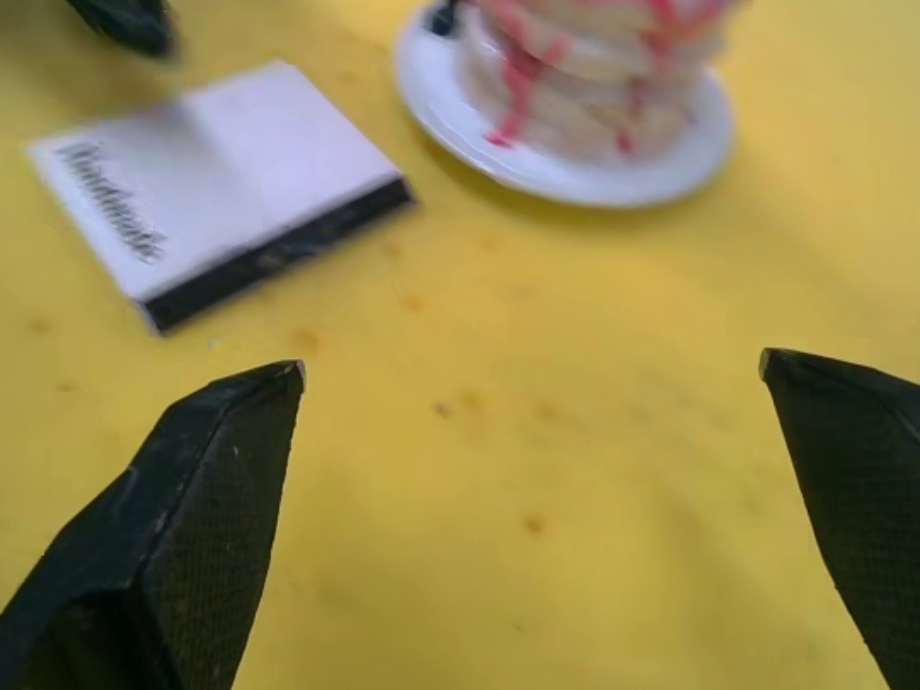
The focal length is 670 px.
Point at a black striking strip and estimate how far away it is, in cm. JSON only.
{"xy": [307, 241], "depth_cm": 18.6}
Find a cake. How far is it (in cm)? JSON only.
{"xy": [600, 4], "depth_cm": 17.0}
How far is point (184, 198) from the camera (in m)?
0.184
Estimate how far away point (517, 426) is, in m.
0.166
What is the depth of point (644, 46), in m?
0.177
